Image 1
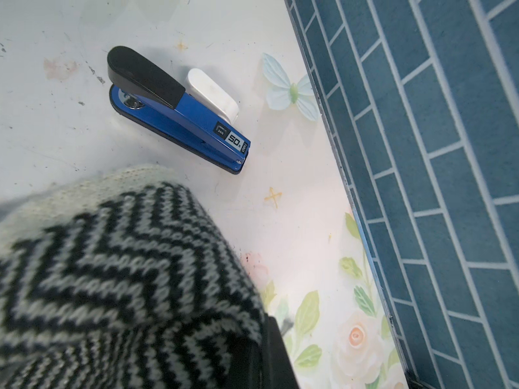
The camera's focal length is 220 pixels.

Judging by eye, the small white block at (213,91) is 24.0 centimeters from the camera.
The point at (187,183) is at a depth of 24.7 centimeters.
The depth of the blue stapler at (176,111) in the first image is 20.9 centimeters.
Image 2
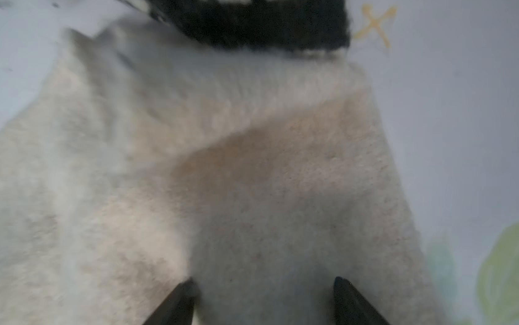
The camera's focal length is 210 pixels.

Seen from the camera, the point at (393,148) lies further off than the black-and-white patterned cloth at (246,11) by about 3.2 centimeters.
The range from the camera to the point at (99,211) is 9.6 centimeters.
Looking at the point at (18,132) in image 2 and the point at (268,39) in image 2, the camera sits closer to the point at (268,39) in image 2.
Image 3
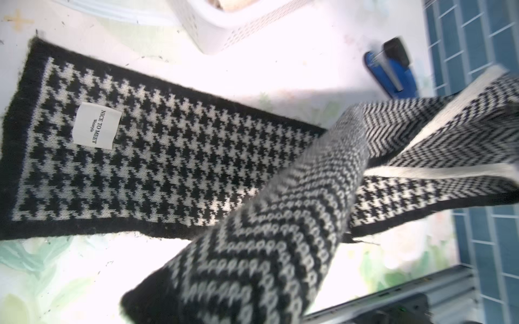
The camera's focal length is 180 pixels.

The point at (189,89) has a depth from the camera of 25.2 centimeters.
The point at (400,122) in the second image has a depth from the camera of 11.4 centimeters.
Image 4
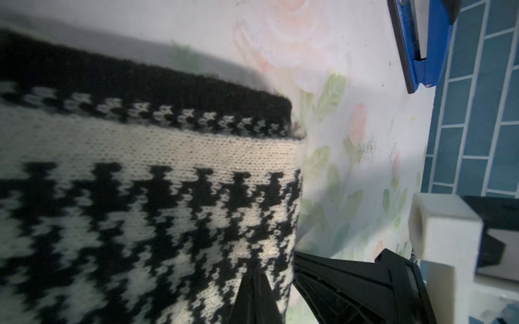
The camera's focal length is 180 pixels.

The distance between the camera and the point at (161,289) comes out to 8.9 centimeters.
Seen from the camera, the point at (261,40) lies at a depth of 12.6 centimeters.
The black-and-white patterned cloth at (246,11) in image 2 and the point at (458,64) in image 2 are 11.3 centimeters apart.
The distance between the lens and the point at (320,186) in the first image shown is 31.5 centimeters.
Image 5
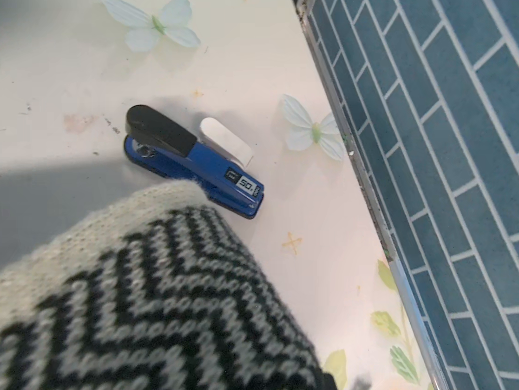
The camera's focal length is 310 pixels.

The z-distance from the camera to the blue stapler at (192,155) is 32.8 centimeters.
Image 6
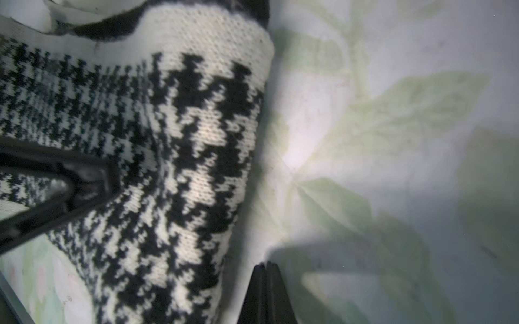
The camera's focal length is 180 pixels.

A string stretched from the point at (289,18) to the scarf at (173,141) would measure 8.5 centimeters.
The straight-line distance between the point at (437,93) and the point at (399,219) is 4.8 centimeters.
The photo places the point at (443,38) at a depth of 7.0 centimeters.
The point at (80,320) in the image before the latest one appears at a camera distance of 9.6 centimeters.
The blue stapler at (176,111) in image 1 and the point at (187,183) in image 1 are 7.3 centimeters apart.
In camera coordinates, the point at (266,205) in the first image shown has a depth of 28.0 centimeters.
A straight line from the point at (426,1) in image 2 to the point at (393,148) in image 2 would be 7.5 centimeters long.
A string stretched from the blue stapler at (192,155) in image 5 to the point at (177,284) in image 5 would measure 23.8 centimeters.
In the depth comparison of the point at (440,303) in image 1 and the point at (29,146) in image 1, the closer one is the point at (29,146) in image 1.
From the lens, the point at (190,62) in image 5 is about 43.5 centimeters away.
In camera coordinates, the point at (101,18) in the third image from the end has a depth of 8.0 centimeters.
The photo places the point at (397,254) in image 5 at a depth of 44.0 centimeters.
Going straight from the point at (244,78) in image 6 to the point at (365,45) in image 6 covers 5.6 centimeters.
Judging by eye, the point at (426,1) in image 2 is 11.5 centimeters from the camera.
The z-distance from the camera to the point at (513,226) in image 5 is 26.9 centimeters.
